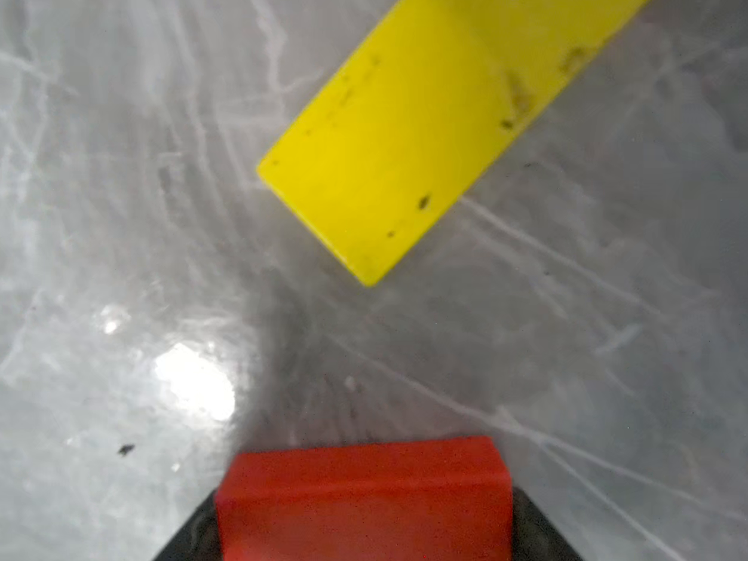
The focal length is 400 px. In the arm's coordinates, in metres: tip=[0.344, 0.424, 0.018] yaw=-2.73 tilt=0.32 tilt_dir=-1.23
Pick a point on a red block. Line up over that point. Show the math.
Red block: at (363, 553)
Spot straight below the gripper: (352, 512)
Gap right in the image ≈ 0.002 m
Gap up in the image ≈ 0.002 m
Image right, in the arm's axes = (cos(yaw), sin(yaw)) = (cos(-2.73), sin(-2.73)) = (-0.916, -0.400)
Image up, in the arm's axes = (-sin(yaw), cos(yaw)) = (0.400, -0.916)
Move = gap right × image right + gap up × image up = 0.002 × (-0.916, -0.400) + 0.002 × (0.400, -0.916) = (-0.001, -0.003) m
Target = tip + move = (0.344, 0.424) + (-0.001, -0.003) = (0.343, 0.421) m
Distance to move = √((-0.001)² + (-0.003)²) = 0.003 m
Already lined up (within 0.02 m)? 0.003 < 0.02, so yes
